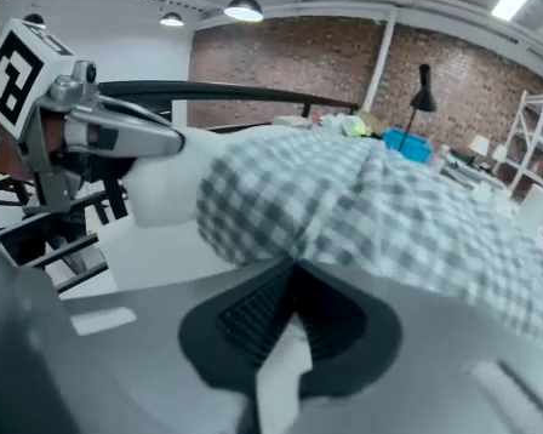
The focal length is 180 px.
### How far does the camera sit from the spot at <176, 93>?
around 0.59m

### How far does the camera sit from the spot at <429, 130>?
around 1.80m

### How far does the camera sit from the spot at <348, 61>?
around 2.02m

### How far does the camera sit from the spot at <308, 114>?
around 1.37m

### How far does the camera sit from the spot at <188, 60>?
around 4.36m

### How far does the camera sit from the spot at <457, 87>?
around 1.27m

